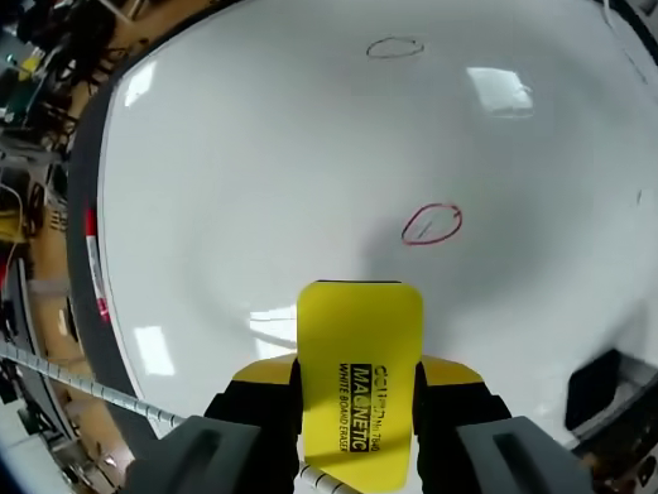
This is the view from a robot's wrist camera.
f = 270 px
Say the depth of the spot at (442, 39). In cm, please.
16.4 cm

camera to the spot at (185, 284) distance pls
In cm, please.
20.4 cm

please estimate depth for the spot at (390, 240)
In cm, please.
17.2 cm

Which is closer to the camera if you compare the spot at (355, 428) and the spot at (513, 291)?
The spot at (355, 428)

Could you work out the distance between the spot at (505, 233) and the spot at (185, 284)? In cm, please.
25.5 cm

